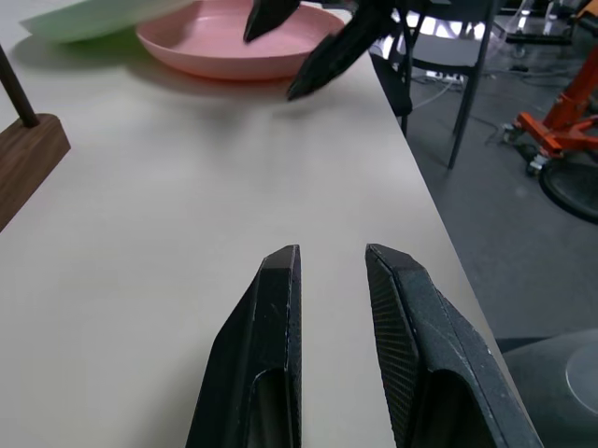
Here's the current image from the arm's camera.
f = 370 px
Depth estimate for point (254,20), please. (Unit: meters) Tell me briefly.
I'd estimate 0.284 meters.
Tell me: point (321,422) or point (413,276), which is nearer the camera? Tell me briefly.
Point (413,276) is closer to the camera.
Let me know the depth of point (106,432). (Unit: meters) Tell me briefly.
About 0.113 meters.
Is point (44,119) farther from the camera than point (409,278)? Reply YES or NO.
YES
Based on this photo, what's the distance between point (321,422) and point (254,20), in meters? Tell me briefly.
I'd say 0.284 meters.
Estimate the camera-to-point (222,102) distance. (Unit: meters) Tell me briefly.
Approximately 0.280 meters.
